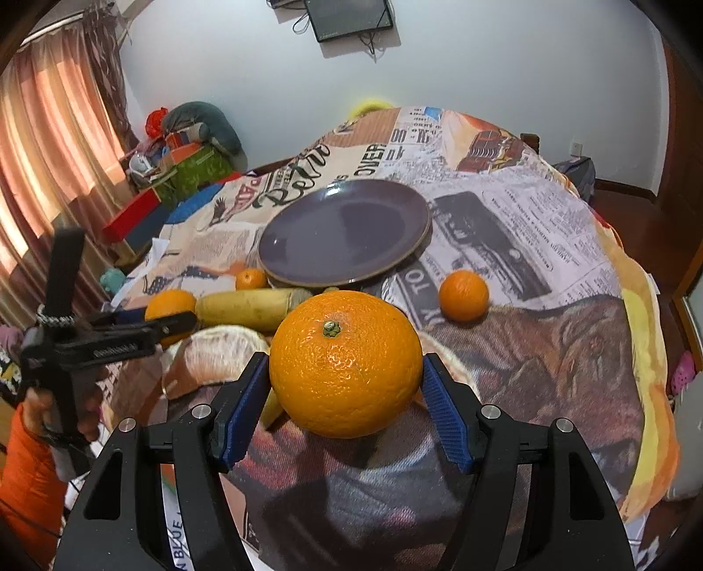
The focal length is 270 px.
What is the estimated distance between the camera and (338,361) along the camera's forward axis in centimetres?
9.2

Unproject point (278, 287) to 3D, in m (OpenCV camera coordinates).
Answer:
(-0.065, -0.004, 0.266)

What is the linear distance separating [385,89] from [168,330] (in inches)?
59.27

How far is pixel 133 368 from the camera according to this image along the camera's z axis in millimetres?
227

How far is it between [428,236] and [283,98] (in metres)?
1.53

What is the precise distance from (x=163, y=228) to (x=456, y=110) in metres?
1.53

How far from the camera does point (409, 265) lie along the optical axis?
0.24m

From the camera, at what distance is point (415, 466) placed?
0.12 meters

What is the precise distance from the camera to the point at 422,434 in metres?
0.14

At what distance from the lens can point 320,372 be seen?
91mm

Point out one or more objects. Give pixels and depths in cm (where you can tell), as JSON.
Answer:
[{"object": "orange sleeve", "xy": [26, 474]}, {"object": "dark purple plate", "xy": [343, 229], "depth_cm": 30.8}]

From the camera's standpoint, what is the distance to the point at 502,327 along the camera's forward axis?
0.567 feet

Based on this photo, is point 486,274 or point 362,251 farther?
point 362,251

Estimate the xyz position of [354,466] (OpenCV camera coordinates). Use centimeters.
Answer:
(0.6, 9.8, 13.0)

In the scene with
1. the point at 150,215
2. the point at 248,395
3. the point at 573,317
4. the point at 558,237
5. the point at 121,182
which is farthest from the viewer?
the point at 121,182

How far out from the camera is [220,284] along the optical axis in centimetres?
29.0

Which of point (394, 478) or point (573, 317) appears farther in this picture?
point (573, 317)

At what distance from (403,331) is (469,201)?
0.822 feet
